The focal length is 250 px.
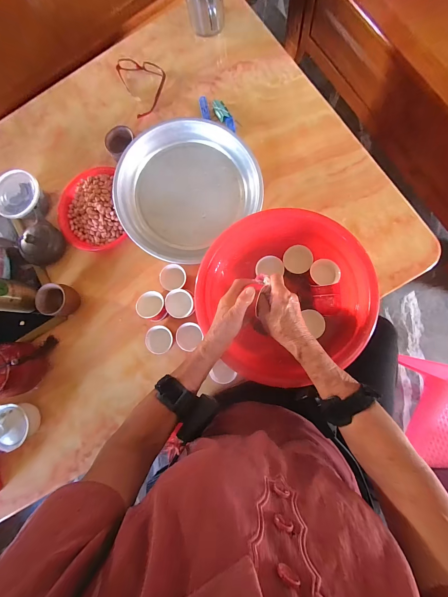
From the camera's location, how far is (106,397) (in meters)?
0.536

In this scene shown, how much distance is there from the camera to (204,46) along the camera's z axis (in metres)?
0.627

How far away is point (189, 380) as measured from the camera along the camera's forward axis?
0.382 metres

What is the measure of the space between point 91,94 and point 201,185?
14.85 inches

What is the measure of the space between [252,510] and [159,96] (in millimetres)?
796

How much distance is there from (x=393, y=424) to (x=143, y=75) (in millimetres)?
866

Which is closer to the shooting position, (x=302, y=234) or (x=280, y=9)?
(x=302, y=234)

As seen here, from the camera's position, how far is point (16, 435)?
0.500 metres

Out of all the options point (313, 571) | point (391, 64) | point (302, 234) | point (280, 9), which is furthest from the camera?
point (280, 9)

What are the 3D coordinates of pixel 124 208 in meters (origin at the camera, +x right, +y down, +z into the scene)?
(-0.209, -0.189, 0.531)

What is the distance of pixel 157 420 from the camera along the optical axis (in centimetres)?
35.3

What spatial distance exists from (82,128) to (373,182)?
0.689m

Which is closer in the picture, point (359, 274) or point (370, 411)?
point (370, 411)

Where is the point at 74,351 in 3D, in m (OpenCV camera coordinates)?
(-0.328, 0.116, 0.556)

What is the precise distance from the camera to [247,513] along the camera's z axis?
20.7cm

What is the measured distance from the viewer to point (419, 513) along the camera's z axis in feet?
0.823

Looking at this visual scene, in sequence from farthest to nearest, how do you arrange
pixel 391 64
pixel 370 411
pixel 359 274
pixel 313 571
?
pixel 391 64 → pixel 359 274 → pixel 370 411 → pixel 313 571

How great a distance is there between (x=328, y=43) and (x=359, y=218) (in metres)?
0.981

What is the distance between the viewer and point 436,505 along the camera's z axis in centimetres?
25.2

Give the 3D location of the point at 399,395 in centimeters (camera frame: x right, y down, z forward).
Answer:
(68.4, 38.0, 98.7)

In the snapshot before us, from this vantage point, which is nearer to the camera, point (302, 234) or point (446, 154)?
point (302, 234)

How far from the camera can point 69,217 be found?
0.585 meters

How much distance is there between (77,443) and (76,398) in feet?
0.302
